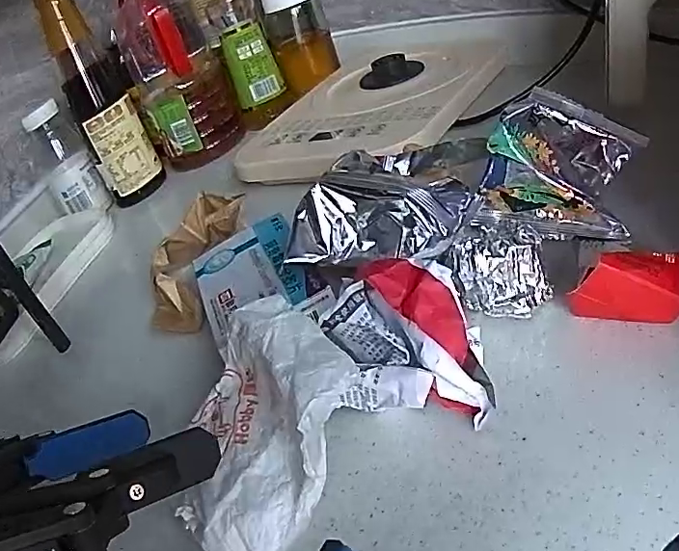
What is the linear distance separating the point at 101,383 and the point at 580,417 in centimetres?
28.2

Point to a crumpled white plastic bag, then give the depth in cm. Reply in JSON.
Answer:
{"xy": [275, 426], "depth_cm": 22.3}

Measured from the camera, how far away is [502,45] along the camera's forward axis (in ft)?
1.600

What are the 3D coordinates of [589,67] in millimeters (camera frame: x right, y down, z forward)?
(204, -191, 466)

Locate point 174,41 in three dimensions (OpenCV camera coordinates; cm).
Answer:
(-16.1, -21.5, 50.3)

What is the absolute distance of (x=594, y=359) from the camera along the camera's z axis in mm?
225

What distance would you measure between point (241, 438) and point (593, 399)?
14.0 cm

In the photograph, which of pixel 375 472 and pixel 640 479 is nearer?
pixel 640 479

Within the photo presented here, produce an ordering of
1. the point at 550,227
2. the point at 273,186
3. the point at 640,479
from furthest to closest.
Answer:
1. the point at 273,186
2. the point at 550,227
3. the point at 640,479

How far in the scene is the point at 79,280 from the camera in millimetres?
486

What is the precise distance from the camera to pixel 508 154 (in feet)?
0.843

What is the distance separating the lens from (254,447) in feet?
0.726

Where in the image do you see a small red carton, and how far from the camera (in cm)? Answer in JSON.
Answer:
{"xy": [632, 286], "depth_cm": 21.7}

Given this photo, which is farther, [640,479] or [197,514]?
[197,514]

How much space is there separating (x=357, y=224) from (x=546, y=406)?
0.376ft

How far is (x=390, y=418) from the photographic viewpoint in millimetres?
242

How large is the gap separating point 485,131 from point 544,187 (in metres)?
0.169

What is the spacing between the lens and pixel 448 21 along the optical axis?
53.4 cm

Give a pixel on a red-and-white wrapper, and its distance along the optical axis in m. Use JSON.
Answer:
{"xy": [429, 329], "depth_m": 0.205}

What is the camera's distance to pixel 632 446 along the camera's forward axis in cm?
18.7
